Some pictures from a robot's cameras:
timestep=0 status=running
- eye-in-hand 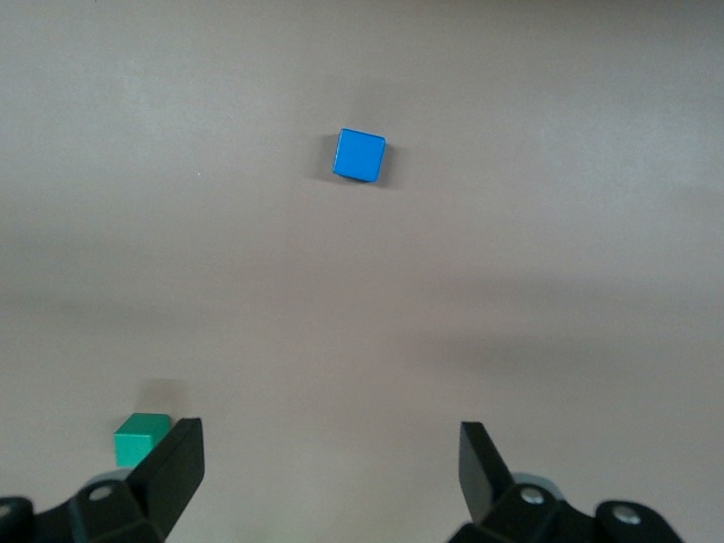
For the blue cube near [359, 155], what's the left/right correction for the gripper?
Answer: right by 8 mm
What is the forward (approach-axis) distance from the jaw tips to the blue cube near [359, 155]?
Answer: ~330 mm
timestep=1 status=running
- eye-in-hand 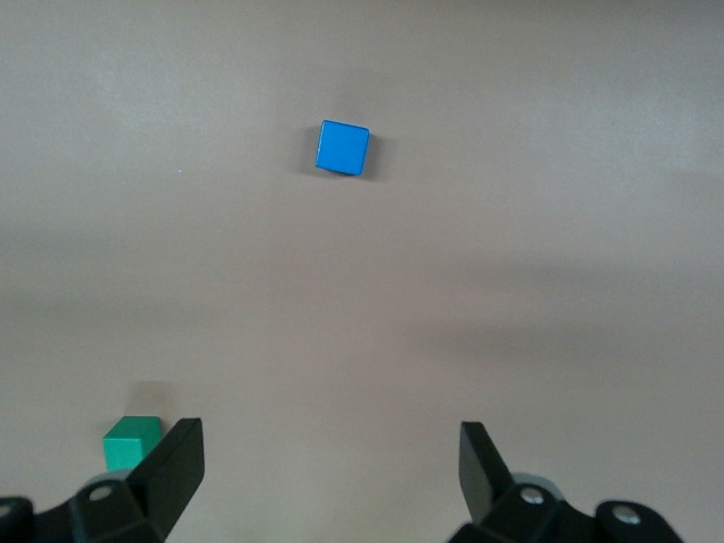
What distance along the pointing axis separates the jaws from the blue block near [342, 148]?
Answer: ~312 mm
